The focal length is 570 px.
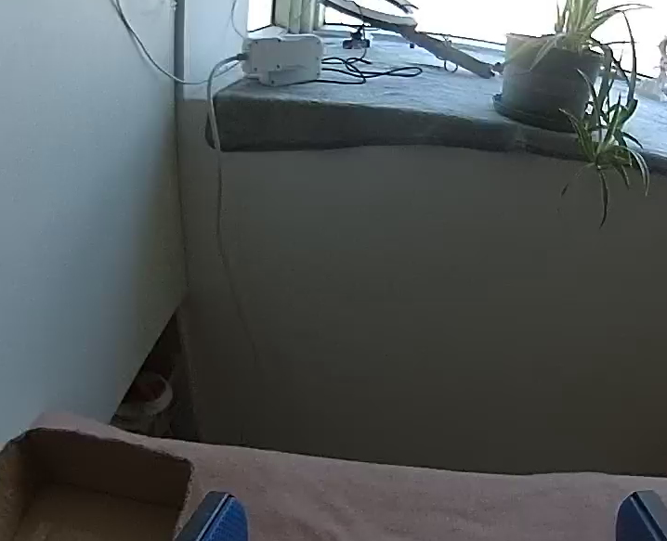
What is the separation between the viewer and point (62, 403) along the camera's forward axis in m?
0.56

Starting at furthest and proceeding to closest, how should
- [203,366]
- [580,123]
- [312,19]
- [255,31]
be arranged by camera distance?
[312,19] → [255,31] → [203,366] → [580,123]

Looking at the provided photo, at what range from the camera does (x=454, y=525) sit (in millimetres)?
405

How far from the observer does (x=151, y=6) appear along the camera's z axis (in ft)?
2.06

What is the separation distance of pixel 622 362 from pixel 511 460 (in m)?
0.29

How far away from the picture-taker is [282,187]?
0.79 metres

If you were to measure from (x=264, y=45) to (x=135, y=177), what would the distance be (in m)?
0.25

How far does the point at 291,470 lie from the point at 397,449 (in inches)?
23.11

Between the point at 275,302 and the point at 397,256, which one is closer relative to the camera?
the point at 397,256

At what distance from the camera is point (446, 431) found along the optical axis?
0.96 metres

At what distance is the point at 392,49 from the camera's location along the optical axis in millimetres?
1173

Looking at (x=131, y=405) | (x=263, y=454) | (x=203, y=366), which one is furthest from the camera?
(x=203, y=366)

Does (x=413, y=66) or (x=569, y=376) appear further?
(x=413, y=66)

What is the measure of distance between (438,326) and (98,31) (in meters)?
0.63

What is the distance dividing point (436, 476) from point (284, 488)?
5.03 inches

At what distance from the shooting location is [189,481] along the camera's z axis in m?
0.39

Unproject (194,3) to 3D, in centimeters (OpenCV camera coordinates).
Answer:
(-20.5, -37.5, 72.2)

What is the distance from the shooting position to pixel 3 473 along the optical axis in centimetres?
37.7

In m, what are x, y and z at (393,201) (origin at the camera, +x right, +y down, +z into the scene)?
(0.080, -0.095, 0.774)

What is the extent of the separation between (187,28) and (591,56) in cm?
53.8

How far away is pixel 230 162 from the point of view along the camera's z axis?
2.570ft

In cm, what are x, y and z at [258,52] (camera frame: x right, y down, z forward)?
(-11.1, -30.2, 74.5)
